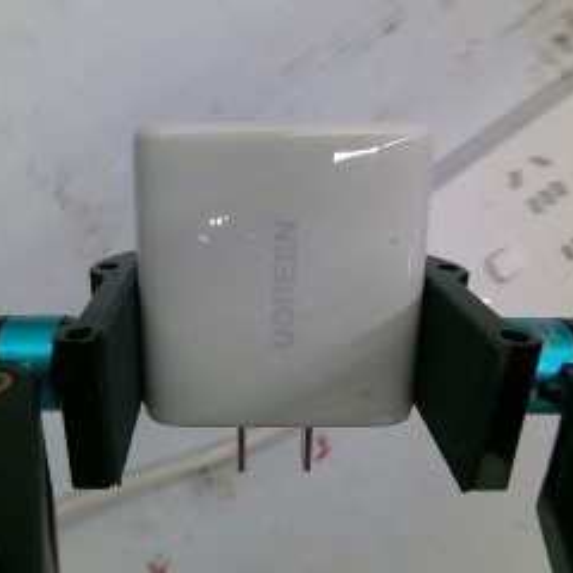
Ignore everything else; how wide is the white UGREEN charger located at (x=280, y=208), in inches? 1.9 in, roughly.
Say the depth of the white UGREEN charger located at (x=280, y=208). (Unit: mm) It's roughly 85 mm from the lens.
